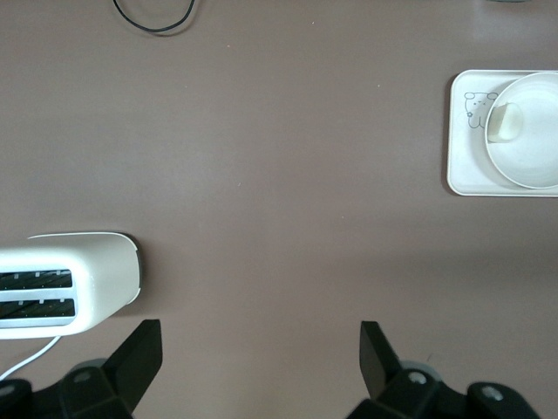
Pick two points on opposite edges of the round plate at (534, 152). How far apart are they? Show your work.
Physical span: about 18.6 cm
Opposite edges: (521, 78), (521, 186)
Span in pixels = 186 - 78 = 108 px
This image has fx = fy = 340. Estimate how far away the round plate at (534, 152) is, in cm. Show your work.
Depth = focal length * physical span / span in pixels = 340 * 18.6 / 108 = 58.6 cm
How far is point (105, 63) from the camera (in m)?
0.596
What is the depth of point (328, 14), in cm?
59.0
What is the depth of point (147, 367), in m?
0.136
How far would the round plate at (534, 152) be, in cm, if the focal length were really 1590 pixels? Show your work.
Depth = focal length * physical span / span in pixels = 1590 * 18.6 / 108 = 273.8 cm
